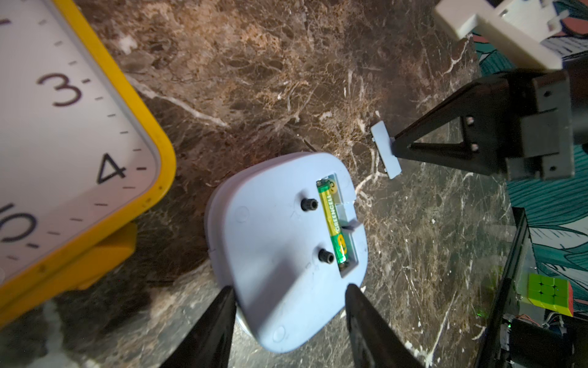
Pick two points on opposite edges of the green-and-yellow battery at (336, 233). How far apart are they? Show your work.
True size: about 4.9 cm
Opposite edges: (322, 180), (344, 263)
Size in the image = sqrt((344 - 322)^2 + (263 - 180)^2) = 86 px
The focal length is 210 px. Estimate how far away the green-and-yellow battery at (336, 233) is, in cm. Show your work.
Distance from the camera = focal length * true size / size in the image = 210 * 4.9 / 86 = 12.0 cm
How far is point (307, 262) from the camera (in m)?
0.110
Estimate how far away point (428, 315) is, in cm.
25.0
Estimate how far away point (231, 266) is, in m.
0.085
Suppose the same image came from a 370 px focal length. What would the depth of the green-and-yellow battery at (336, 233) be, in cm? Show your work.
Distance from the camera = focal length * true size / size in the image = 370 * 4.9 / 86 = 21.1 cm
